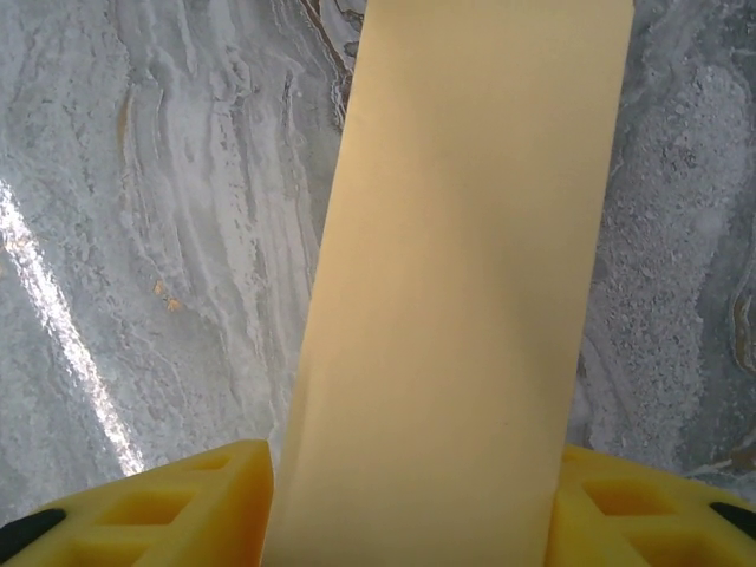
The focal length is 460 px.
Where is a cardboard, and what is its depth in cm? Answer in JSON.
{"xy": [423, 445], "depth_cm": 6.9}
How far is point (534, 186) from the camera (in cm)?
7.1
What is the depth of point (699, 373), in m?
0.18
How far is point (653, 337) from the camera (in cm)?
18.2
